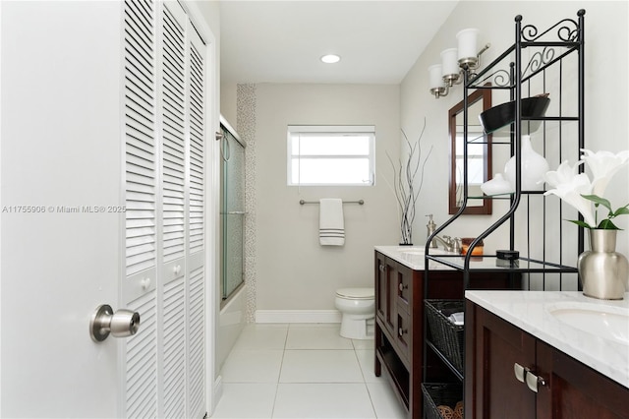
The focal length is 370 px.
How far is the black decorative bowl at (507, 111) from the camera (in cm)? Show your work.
Edge pixels: (479, 117), (550, 102)
Real size ≈ 26.5 cm
Size in pixels = √((550 − 479)² + (117 − 102)²) = 73 px
Depth = focal length × real size ÷ size in pixels = 370 × 26.5 ÷ 73 = 134.3 cm
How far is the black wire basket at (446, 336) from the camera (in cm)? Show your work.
Edge pixels: (461, 300), (460, 374)
Real size ≈ 27.5 cm
Size in pixels = √((461 − 460)² + (374 − 300)²) = 74 px
Depth = focal length × real size ÷ size in pixels = 370 × 27.5 ÷ 74 = 137.5 cm
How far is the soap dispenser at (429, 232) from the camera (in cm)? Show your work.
Edge pixels: (430, 214), (432, 248)
Real size ≈ 23.9 cm
Size in pixels = √((432 − 430)² + (248 − 214)²) = 34 px
Depth = focal length × real size ÷ size in pixels = 370 × 23.9 ÷ 34 = 260.1 cm
